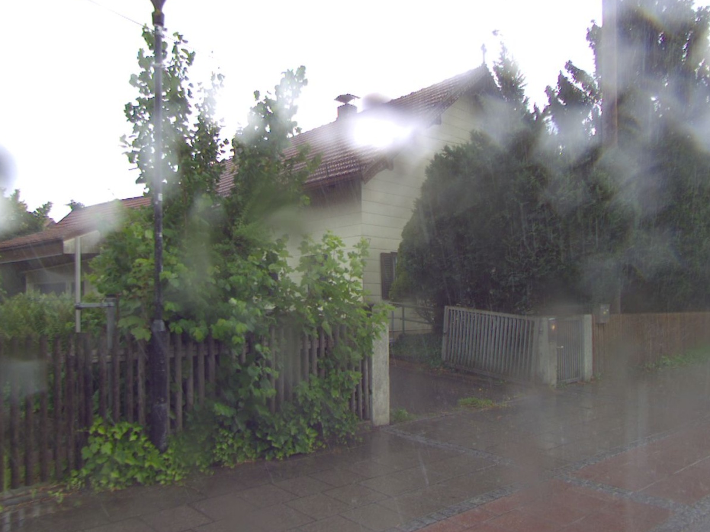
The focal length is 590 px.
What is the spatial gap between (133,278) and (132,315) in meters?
0.30

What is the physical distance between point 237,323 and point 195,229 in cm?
169

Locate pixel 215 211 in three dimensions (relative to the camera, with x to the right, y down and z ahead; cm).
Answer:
(-161, -60, 662)

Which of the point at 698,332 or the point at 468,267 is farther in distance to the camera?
the point at 698,332

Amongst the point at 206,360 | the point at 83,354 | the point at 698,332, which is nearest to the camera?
the point at 83,354

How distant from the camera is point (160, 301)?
4542mm

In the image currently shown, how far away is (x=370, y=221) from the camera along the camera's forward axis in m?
13.9

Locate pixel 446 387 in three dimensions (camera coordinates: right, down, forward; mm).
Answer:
(1324, 1737, 8878)

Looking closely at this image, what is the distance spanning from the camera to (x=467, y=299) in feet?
40.0

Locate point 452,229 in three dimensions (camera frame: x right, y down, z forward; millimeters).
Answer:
(1648, -605, 10513)

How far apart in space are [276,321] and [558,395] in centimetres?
519

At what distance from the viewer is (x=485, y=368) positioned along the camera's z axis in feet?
32.7

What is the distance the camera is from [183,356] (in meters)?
4.77

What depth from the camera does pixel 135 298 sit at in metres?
4.55

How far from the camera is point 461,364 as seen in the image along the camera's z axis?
1036 centimetres

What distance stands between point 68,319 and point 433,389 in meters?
5.20

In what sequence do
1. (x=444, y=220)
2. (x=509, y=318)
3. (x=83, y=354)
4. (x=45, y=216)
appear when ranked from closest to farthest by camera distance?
(x=83, y=354)
(x=509, y=318)
(x=444, y=220)
(x=45, y=216)

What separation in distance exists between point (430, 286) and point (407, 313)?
3.59 metres

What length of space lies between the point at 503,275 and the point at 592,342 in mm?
1749

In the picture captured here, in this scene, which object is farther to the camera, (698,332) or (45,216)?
(45,216)

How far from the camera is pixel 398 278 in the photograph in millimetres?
12281

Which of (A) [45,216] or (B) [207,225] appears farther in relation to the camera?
(A) [45,216]

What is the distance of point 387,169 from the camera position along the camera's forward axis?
47.5 feet
